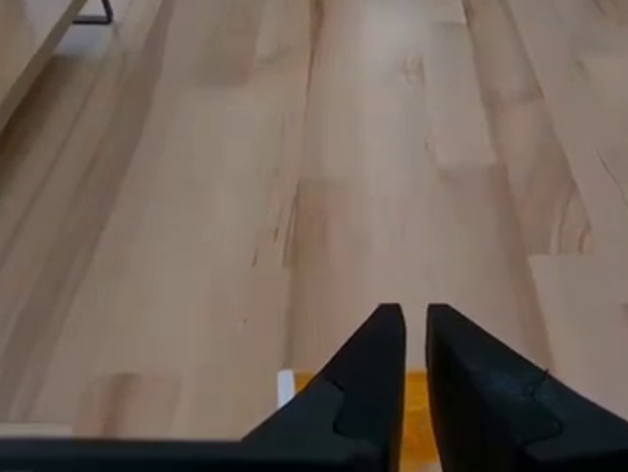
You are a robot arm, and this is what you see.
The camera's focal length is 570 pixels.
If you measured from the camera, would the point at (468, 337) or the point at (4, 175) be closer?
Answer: The nearer to the camera, of the point at (468, 337) and the point at (4, 175), is the point at (468, 337).
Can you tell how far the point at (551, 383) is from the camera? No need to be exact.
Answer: Relative to the camera, the point at (551, 383) sits at a depth of 0.07 m.
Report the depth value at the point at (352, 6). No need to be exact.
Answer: The point at (352, 6) appears at a camera distance of 0.54 m.
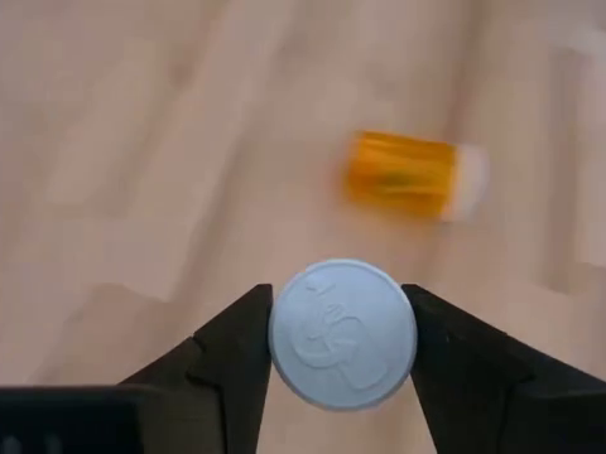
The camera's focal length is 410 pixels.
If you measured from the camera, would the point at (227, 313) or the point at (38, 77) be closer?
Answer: The nearer to the camera, of the point at (227, 313) and the point at (38, 77), is the point at (227, 313).
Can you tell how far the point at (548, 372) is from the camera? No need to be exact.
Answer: Relative to the camera, the point at (548, 372) sits at a depth of 0.06 m.
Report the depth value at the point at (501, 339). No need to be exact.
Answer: The point at (501, 339) appears at a camera distance of 0.07 m.
